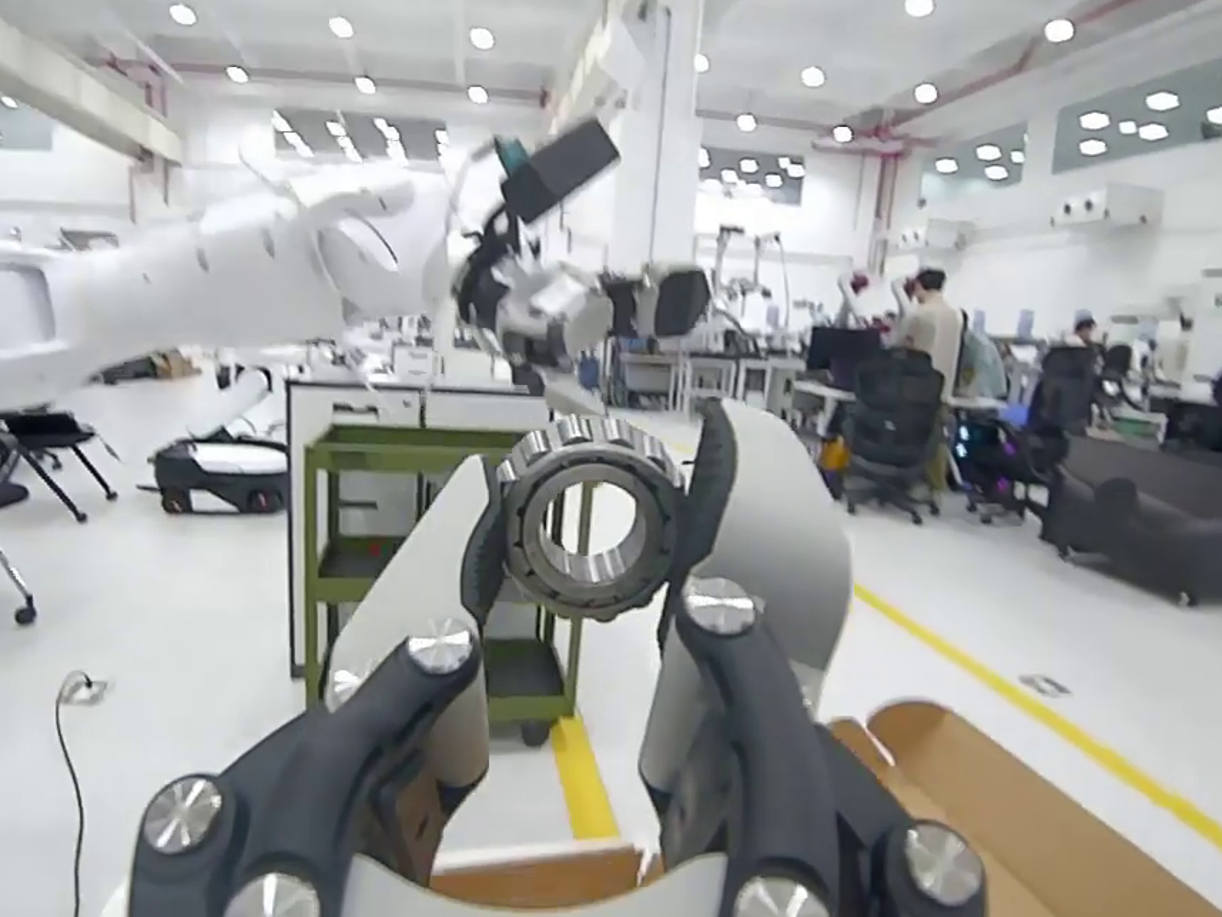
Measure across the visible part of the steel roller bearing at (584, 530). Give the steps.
Real size ≈ 4.0 cm
Endpoints: (573, 615), (599, 417)
Apparent size = sqrt((599 - 573)^2 + (615 - 417)^2) = 200 px
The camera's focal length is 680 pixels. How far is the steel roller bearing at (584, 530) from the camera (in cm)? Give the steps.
Depth = focal length * real size / apparent size = 680 * 4.0 / 200 = 13.6 cm
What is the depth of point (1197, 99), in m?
4.54
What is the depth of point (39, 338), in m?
0.47
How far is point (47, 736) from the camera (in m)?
1.52
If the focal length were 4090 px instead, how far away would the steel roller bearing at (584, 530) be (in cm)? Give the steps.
Depth = focal length * real size / apparent size = 4090 * 4.0 / 200 = 81.8 cm
